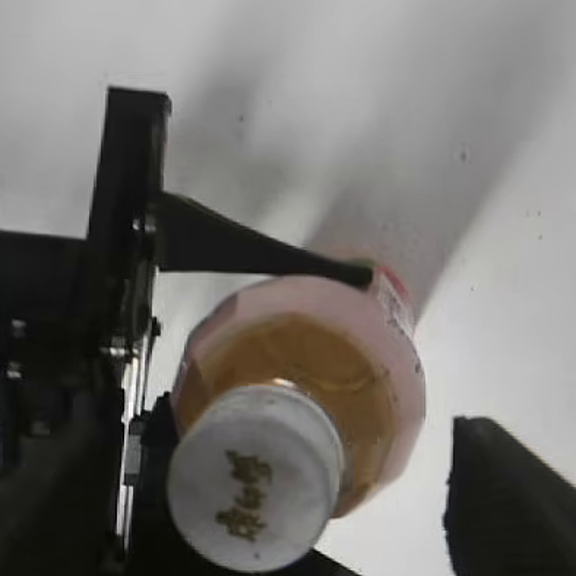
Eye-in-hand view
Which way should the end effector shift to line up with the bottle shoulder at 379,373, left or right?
Right
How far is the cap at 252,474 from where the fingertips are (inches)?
0.2 in
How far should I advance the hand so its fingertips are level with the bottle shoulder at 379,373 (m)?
0.041 m
